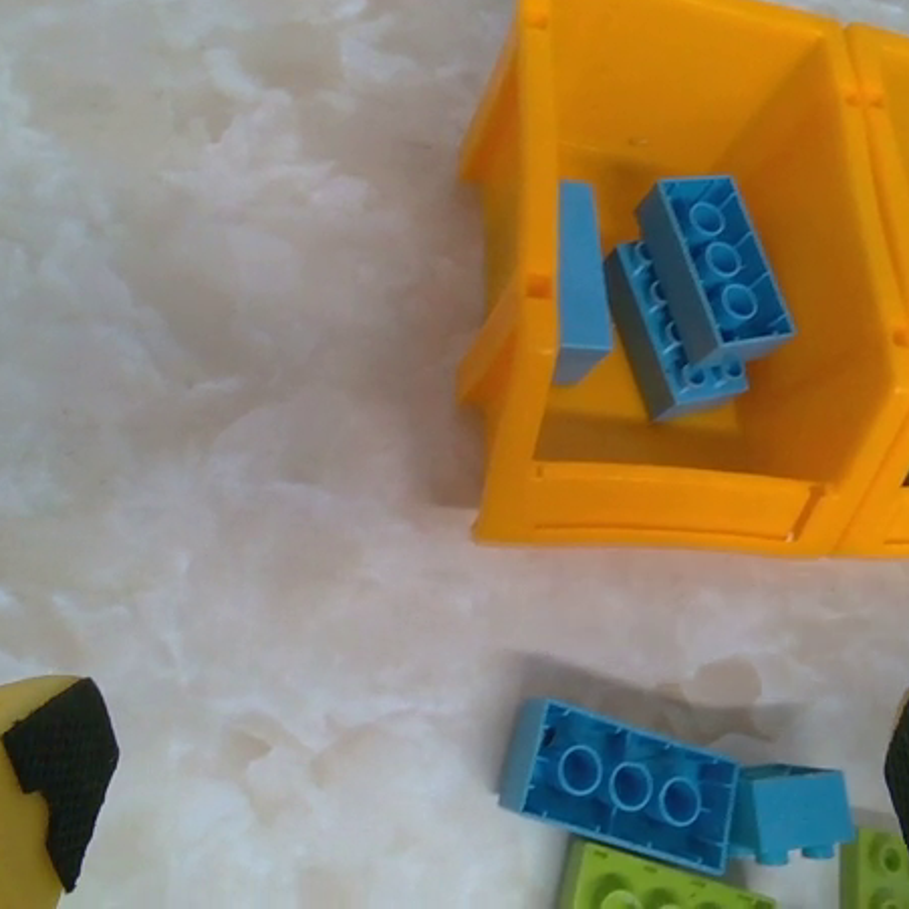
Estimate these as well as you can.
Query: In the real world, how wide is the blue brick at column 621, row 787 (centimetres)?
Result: 3 cm
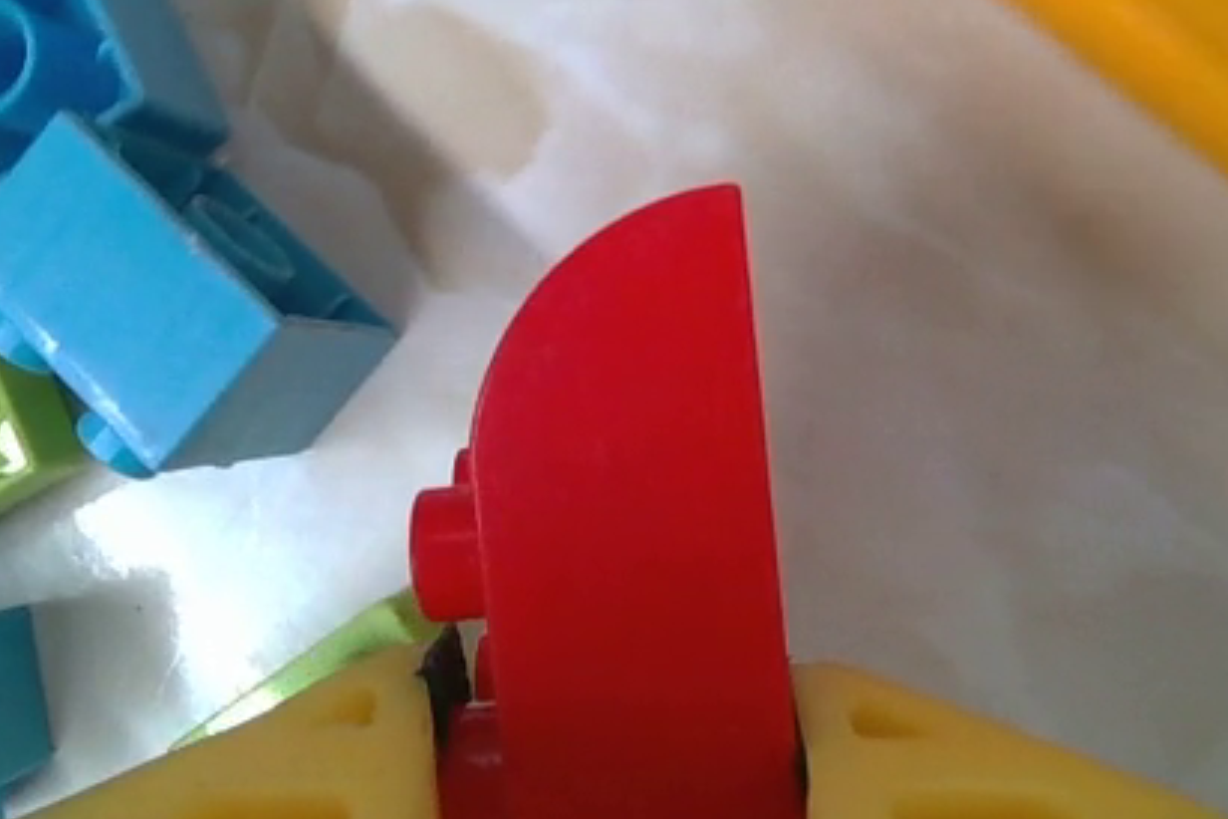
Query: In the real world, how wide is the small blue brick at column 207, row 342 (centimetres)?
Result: 4 cm
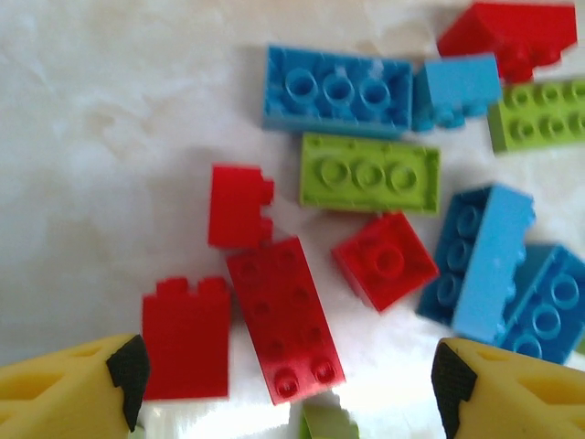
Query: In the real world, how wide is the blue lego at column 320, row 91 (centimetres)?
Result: 3 cm
